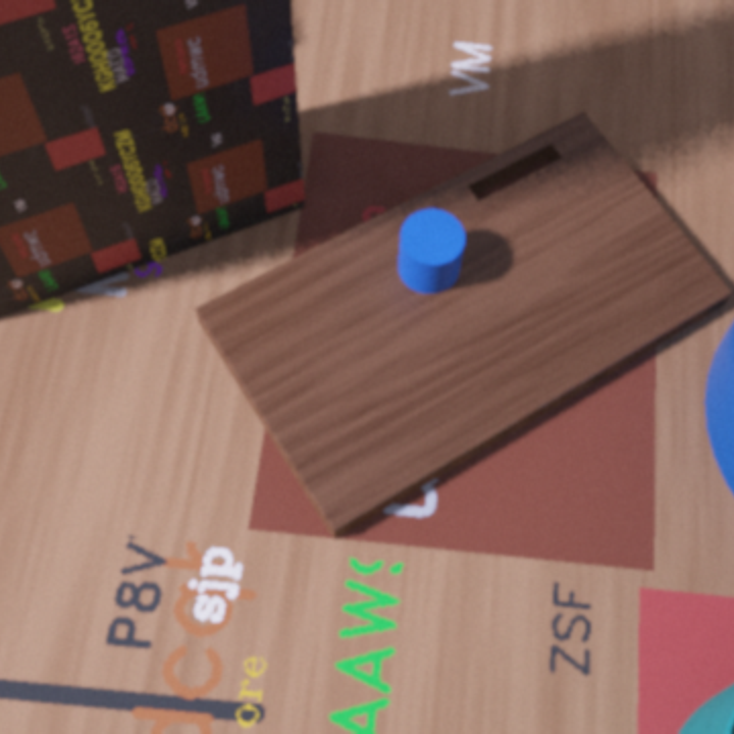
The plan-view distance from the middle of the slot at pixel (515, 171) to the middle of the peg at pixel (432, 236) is 46 mm.
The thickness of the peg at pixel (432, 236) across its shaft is 19 mm.
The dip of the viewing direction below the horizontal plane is 66 degrees.
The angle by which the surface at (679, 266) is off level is 0 degrees.
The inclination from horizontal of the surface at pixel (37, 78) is 90 degrees.
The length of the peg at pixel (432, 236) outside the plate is 18 mm.
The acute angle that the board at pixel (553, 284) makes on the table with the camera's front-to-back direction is 57 degrees.
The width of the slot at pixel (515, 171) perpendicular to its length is 7 mm.
